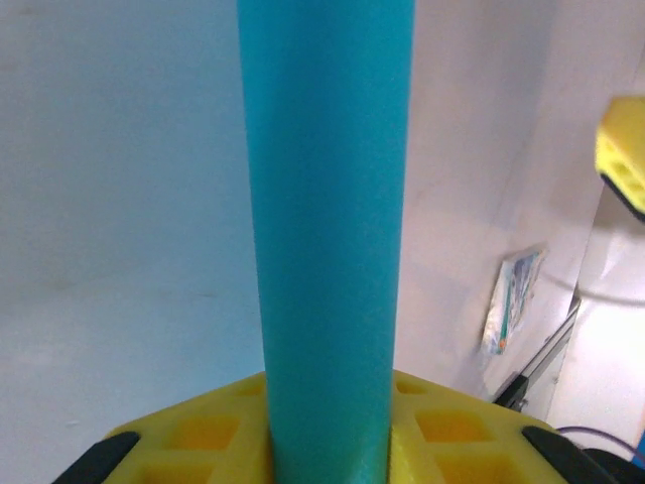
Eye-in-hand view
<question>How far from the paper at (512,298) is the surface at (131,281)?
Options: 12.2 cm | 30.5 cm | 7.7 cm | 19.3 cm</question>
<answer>30.5 cm</answer>
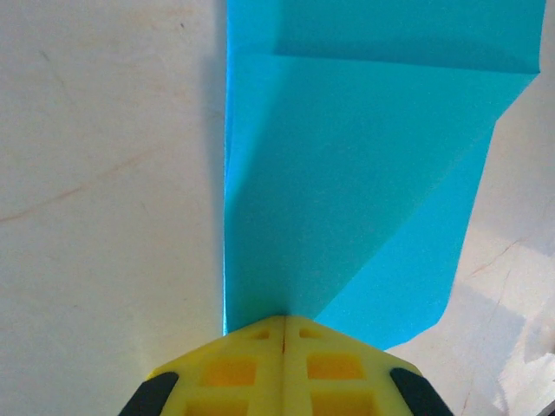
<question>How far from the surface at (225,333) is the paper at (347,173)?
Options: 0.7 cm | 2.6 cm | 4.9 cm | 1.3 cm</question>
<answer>4.9 cm</answer>
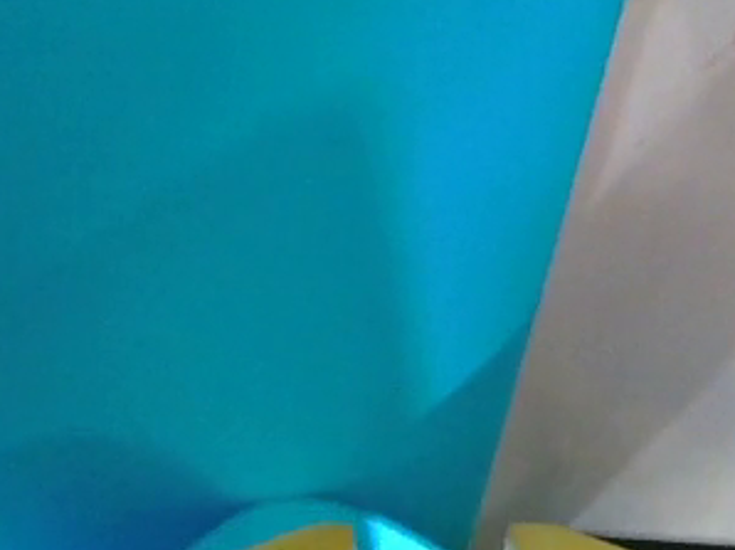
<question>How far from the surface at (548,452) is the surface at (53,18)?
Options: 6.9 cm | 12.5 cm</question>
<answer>12.5 cm</answer>
